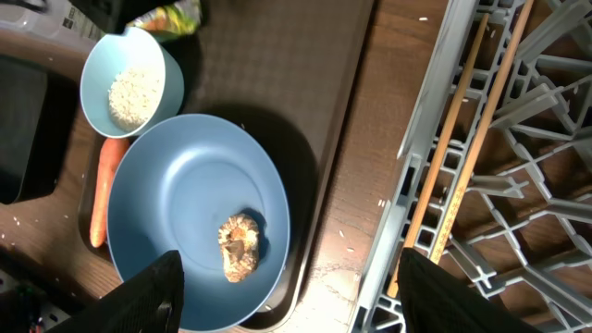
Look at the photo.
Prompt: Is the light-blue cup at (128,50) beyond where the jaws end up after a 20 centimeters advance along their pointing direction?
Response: Yes.

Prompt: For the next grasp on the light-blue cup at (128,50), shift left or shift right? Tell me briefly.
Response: To bring the tool in line with the light-blue cup at (128,50), nudge it left.

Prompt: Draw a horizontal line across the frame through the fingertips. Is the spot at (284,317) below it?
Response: Yes.

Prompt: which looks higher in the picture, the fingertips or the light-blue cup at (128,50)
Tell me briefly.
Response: The light-blue cup at (128,50) is higher in the picture.

